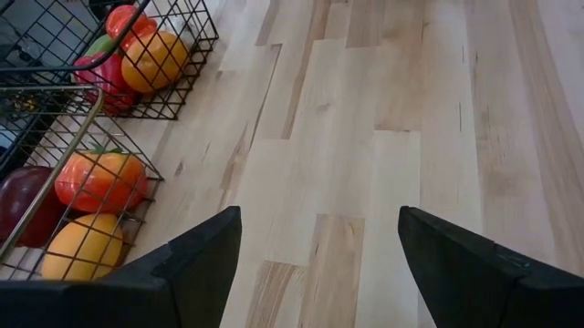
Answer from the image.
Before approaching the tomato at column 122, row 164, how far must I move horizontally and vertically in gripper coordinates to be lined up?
18.0cm to the left, 4.1cm down
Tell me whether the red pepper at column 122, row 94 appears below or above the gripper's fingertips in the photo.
Above
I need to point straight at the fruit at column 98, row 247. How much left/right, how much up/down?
19.4cm to the left, 10.9cm down
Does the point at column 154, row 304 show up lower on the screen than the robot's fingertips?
Yes
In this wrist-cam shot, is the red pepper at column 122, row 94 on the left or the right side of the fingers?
Left
